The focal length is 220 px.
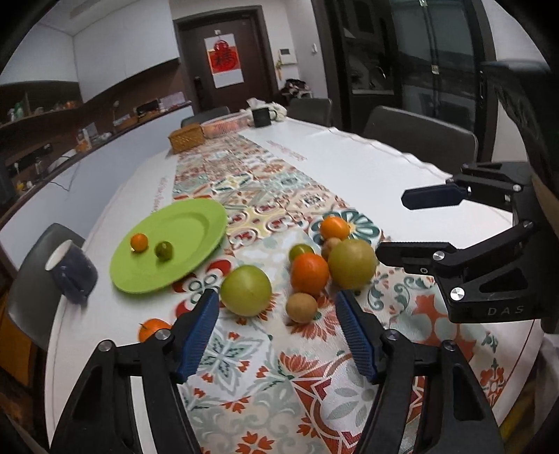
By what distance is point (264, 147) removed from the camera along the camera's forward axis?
64.0cm

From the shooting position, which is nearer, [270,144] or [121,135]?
[270,144]

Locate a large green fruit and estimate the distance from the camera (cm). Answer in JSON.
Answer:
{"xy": [245, 291], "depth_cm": 18.1}

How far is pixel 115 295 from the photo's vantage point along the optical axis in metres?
0.251

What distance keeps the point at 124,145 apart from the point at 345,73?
7.149 ft

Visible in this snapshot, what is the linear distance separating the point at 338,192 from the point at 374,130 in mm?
372

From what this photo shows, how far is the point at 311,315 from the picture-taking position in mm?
181

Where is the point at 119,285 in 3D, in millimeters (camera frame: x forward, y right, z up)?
(238, -222, -68)

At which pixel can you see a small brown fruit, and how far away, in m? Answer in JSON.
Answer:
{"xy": [301, 307], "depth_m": 0.179}

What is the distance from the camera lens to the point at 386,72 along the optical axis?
6.707 ft

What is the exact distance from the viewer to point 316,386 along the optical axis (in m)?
0.142

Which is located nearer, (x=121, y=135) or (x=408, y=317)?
(x=408, y=317)

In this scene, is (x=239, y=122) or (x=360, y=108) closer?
(x=239, y=122)

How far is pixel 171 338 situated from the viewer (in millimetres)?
70

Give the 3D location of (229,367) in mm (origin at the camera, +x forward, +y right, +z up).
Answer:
(165, -43, -117)

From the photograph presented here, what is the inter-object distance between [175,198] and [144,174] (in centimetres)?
45.7

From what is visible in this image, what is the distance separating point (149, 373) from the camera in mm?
51

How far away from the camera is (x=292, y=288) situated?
20.5cm

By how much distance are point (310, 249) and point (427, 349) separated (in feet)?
0.583
